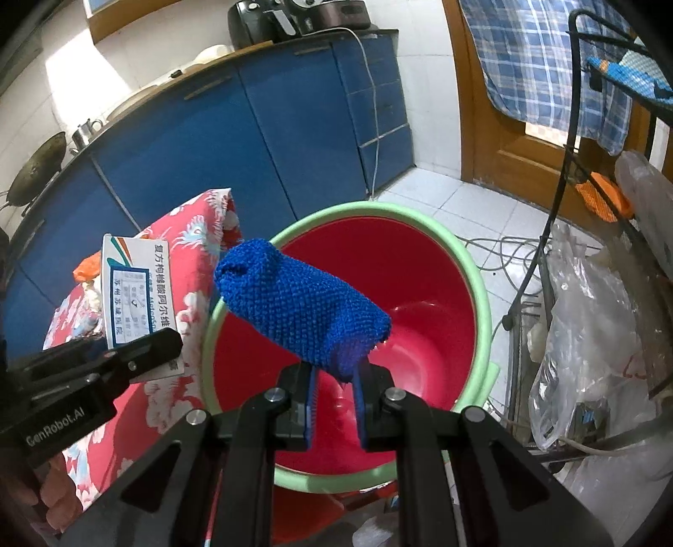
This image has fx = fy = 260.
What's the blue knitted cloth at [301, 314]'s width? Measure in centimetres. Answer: 3.2
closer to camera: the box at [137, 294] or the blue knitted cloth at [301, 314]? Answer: blue knitted cloth
